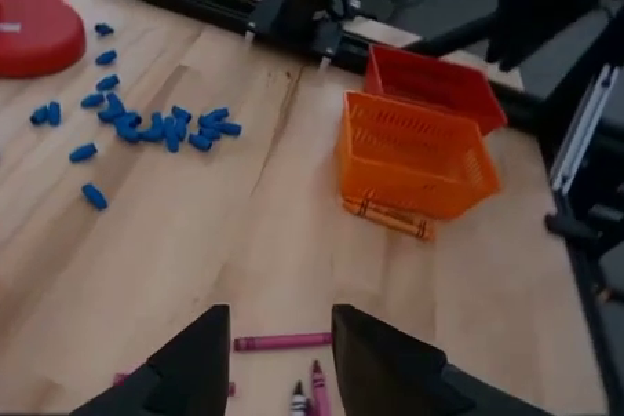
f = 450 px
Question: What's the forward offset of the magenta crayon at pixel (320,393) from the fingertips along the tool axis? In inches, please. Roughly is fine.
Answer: 6 inches more.

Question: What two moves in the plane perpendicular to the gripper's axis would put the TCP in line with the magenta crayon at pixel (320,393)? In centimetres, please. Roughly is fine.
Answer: Move the gripper 4 centimetres to the right and 14 centimetres down.

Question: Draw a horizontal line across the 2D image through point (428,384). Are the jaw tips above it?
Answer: Yes.

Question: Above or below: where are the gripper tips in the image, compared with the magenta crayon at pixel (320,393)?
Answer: In the image, the gripper tips are above the magenta crayon at pixel (320,393).

